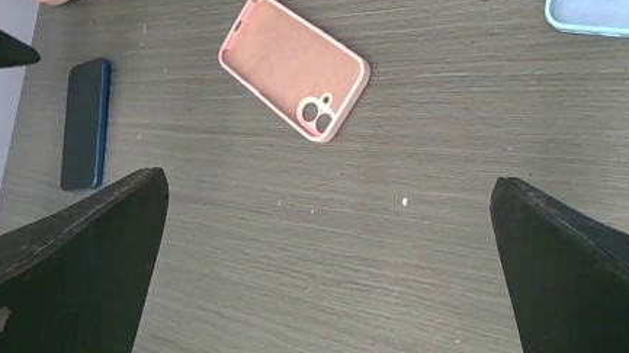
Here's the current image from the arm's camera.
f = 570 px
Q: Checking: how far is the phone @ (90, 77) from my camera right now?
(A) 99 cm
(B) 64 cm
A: B
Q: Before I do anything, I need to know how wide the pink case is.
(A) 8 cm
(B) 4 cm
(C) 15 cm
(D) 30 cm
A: A
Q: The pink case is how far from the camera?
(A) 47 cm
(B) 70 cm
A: A
